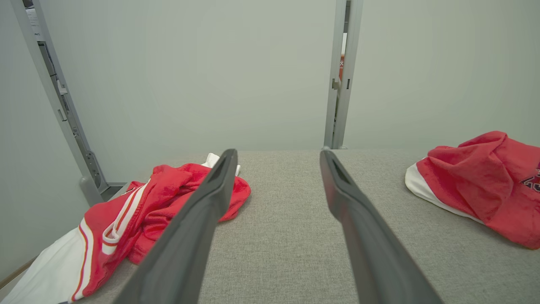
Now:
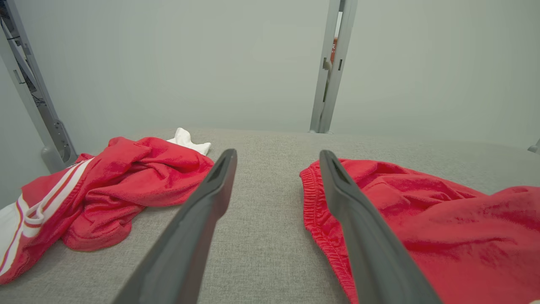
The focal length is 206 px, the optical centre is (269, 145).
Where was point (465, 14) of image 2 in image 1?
[462, 28]
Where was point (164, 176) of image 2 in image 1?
hidden
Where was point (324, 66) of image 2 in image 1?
[333, 86]
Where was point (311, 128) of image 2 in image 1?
[325, 144]
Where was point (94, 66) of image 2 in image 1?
[124, 101]
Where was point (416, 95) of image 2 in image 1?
[424, 106]
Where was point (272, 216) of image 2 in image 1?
[305, 228]
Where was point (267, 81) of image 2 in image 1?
[280, 104]
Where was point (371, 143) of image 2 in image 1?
[385, 156]
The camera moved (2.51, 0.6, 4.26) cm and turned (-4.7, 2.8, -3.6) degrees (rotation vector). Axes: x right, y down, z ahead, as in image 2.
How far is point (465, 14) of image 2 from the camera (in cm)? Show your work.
Same point in image 1: (462, 28)
Lens distortion: too large to triangulate
Estimated depth ~ 60.0 cm
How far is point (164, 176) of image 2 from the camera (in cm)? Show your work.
Same point in image 1: hidden, so can't triangulate
Estimated depth ~ 25.6 cm
